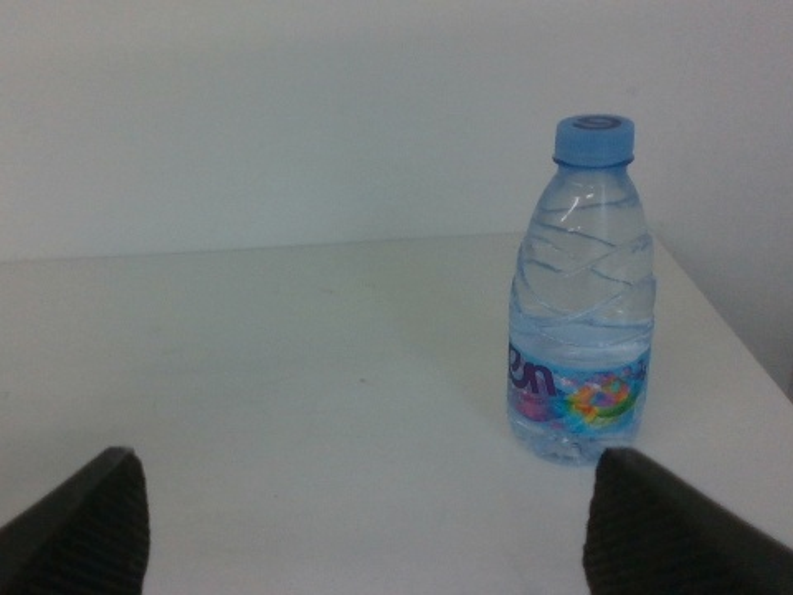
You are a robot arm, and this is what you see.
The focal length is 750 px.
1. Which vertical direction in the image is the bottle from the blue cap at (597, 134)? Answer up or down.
down
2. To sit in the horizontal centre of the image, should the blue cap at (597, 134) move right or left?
left
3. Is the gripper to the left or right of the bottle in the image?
left
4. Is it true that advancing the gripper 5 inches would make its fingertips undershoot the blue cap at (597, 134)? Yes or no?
Yes
